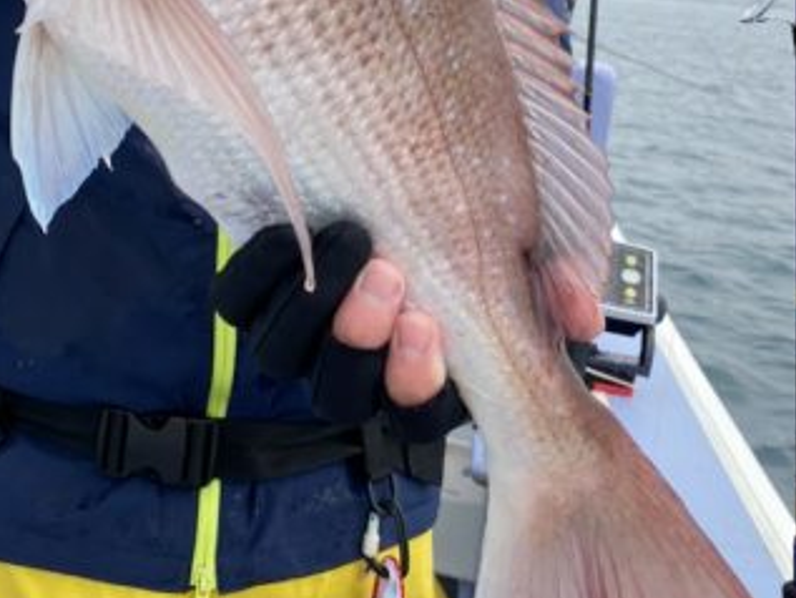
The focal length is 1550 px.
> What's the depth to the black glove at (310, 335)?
31.9 in.
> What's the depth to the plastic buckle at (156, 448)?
35.0 in.
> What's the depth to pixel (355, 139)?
30.7 in.
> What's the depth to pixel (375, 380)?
31.9 in.
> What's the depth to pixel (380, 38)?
30.7 in.
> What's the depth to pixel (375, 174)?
31.1 in.
